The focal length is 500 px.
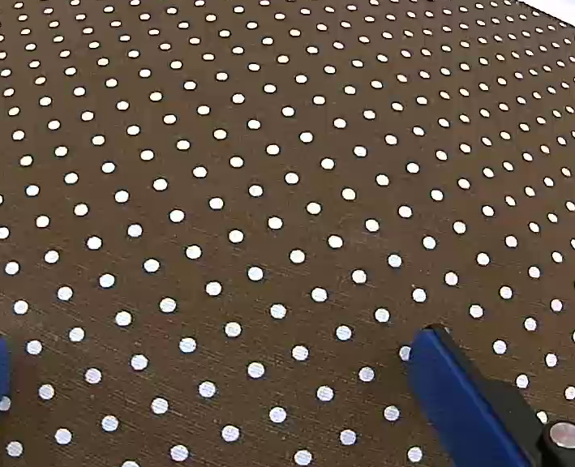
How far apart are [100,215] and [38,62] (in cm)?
7.4

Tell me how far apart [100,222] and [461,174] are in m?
0.109

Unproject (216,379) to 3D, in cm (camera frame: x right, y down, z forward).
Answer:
(-1.5, 3.3, 11.0)

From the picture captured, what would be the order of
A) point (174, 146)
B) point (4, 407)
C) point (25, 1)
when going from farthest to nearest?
point (25, 1) → point (174, 146) → point (4, 407)

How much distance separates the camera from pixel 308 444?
4.12 inches

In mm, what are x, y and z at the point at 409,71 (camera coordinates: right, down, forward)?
(47, -58, 175)

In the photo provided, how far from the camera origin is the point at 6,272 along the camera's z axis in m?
0.114

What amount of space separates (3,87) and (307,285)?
0.122 m

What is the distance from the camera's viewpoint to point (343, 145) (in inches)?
5.94

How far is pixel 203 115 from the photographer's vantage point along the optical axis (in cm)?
15.0

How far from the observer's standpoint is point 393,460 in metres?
0.105

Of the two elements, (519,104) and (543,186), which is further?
(519,104)

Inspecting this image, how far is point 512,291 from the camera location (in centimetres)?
13.2

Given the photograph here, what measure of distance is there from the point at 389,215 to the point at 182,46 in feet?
0.308

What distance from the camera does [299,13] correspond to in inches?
7.35

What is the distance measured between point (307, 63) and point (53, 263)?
10.9 centimetres

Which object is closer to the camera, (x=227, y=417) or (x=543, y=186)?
(x=227, y=417)

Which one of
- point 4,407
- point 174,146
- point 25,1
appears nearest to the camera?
point 4,407

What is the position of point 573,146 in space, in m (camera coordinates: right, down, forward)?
(0.112, -0.030, 0.168)

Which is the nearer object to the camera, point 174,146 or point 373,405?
point 373,405

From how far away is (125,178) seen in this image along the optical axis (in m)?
0.134

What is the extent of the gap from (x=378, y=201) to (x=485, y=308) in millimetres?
43

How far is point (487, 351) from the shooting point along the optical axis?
4.77 inches
